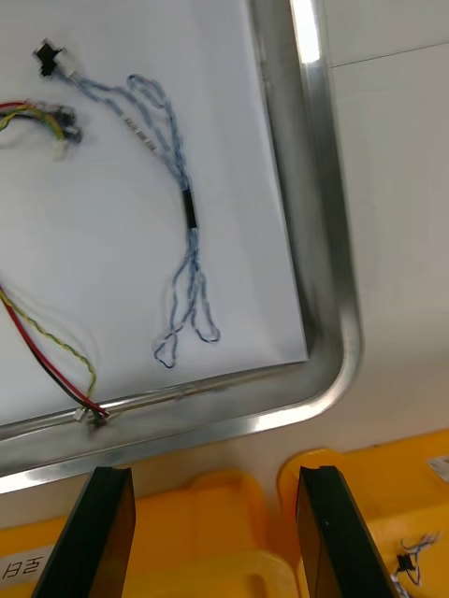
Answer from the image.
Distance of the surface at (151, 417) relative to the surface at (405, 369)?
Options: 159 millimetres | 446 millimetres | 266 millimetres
159 millimetres
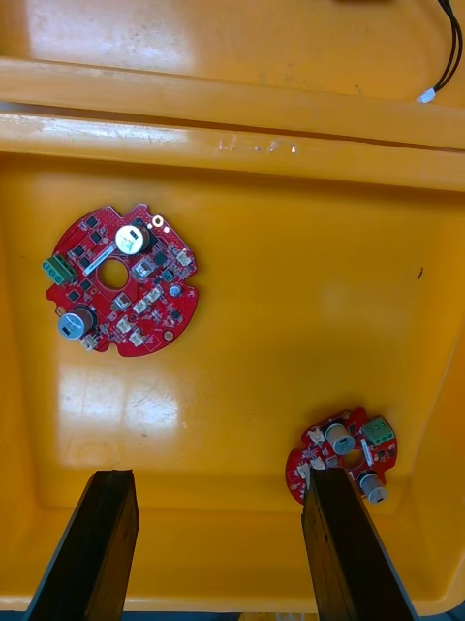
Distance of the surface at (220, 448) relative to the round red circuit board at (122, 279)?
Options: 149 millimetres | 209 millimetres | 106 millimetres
149 millimetres
